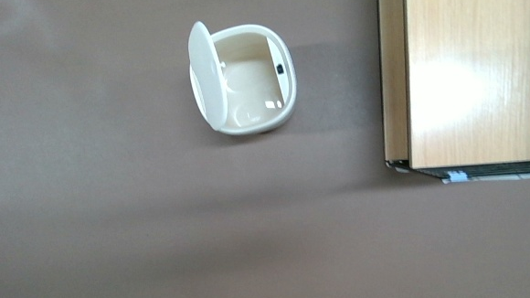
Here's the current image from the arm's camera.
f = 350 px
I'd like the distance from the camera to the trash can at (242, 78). About 0.572 m.
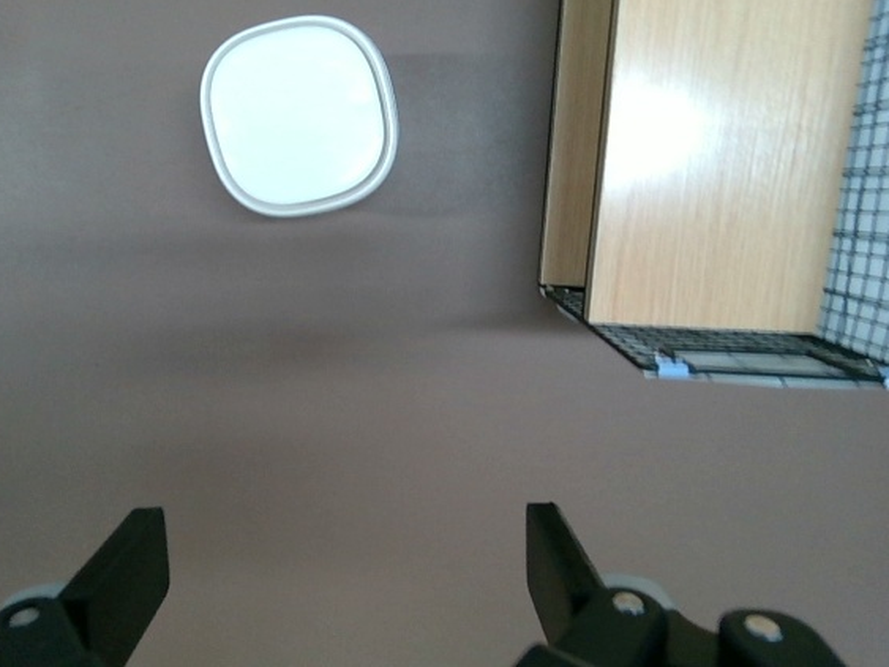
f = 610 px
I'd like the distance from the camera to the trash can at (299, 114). About 0.410 m.
